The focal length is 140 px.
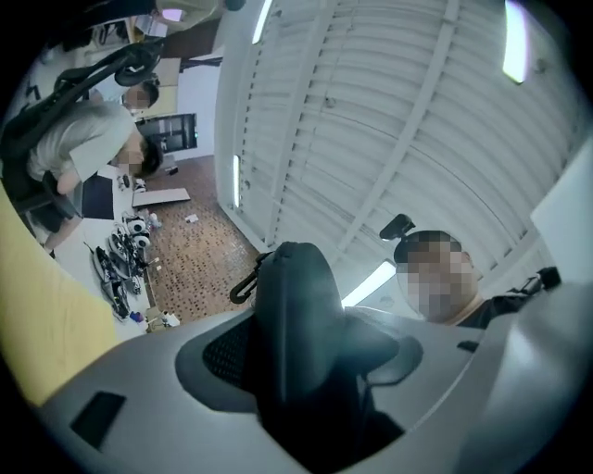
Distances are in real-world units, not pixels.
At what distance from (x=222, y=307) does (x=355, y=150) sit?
3.131 m

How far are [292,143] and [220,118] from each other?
7.032 ft

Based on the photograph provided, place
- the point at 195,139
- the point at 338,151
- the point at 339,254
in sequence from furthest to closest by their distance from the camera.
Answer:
the point at 195,139 → the point at 339,254 → the point at 338,151

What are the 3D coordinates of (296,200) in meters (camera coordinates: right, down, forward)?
(-0.071, -0.695, 2.436)

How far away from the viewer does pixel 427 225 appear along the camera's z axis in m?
1.261

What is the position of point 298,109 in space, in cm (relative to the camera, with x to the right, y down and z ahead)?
(-1.8, -187.0, 158.5)

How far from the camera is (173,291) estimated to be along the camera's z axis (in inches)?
78.62

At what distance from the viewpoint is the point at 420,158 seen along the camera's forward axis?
1062mm

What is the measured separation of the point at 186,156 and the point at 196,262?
282.07 inches

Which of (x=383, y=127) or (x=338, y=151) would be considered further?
(x=338, y=151)

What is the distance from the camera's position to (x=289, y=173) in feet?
7.487

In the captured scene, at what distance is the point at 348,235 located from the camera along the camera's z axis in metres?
1.807

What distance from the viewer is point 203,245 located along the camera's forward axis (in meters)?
2.858

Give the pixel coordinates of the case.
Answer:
[295,334]

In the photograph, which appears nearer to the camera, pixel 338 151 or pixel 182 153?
pixel 338 151

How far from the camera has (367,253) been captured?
6.341ft

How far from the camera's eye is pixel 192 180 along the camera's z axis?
4484 mm

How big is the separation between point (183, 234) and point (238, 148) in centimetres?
246.4
